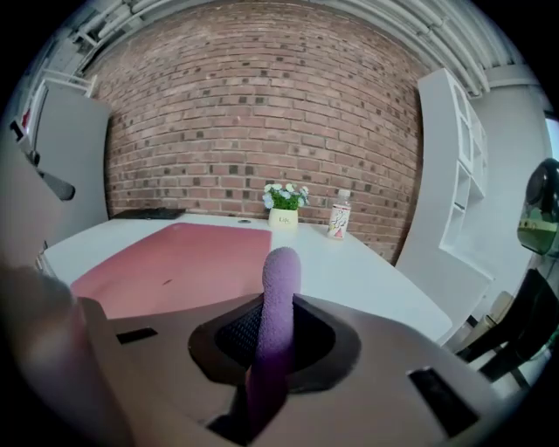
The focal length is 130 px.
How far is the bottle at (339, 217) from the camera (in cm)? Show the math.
True span ≈ 17.7 cm
Edge pixels: (335, 238), (345, 189)
Apparent span = √((345 − 335)² + (238 − 189)²) = 50 px
Distance = focal length × true span ÷ apparent span = 130 × 17.7 ÷ 50 = 46.0 cm
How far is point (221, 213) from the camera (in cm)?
64.1
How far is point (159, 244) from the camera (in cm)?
28.9
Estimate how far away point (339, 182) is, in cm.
63.0
